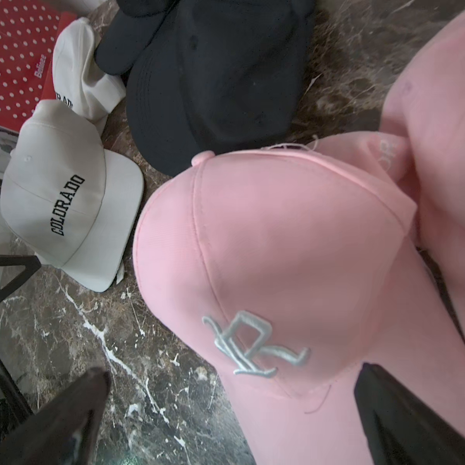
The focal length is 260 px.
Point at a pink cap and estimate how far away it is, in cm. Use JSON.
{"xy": [280, 270], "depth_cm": 10.9}
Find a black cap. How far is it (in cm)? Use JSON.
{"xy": [216, 76], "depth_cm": 17.4}
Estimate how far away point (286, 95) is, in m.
0.167
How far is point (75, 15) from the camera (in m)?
0.555
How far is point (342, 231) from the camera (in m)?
0.107
